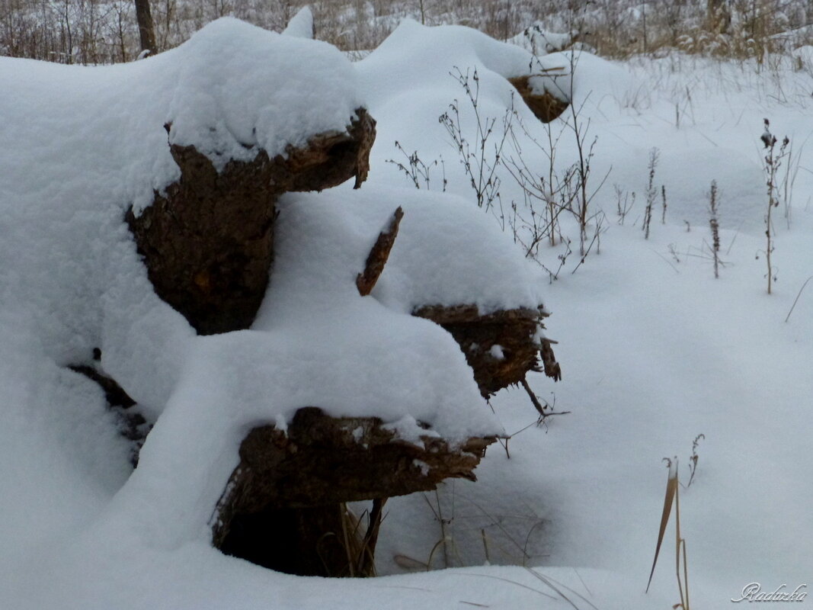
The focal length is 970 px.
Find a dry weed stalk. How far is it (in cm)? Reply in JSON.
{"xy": [772, 191], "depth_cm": 339.6}
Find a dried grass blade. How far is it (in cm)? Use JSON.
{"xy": [664, 517], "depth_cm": 165.7}
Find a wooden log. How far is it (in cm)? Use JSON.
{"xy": [319, 488], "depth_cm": 196.6}
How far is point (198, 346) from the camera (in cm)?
187.6
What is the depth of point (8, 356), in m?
1.883
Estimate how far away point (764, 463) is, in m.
2.373
